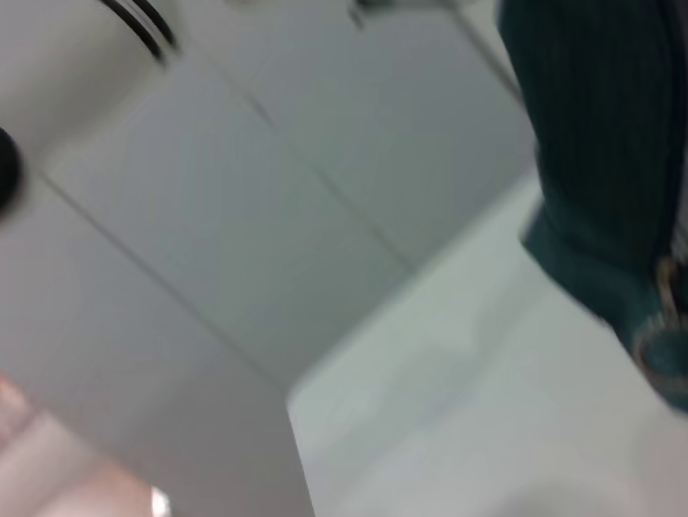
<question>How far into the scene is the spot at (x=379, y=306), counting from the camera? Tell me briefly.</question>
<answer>The spot at (x=379, y=306) appears at a camera distance of 1.65m.</answer>
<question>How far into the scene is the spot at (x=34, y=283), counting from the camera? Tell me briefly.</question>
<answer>The spot at (x=34, y=283) appears at a camera distance of 1.59m.</answer>
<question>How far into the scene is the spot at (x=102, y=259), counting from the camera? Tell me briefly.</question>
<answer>The spot at (x=102, y=259) appears at a camera distance of 1.59m.</answer>
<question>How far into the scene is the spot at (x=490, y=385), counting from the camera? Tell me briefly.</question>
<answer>The spot at (x=490, y=385) appears at a camera distance of 0.62m.</answer>
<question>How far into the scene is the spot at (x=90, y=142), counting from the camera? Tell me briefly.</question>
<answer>The spot at (x=90, y=142) appears at a camera distance of 1.53m.</answer>
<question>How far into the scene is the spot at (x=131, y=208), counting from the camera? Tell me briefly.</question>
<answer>The spot at (x=131, y=208) appears at a camera distance of 1.57m.</answer>
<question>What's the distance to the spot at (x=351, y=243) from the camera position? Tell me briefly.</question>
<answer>The depth at the spot at (x=351, y=243) is 1.61m.</answer>
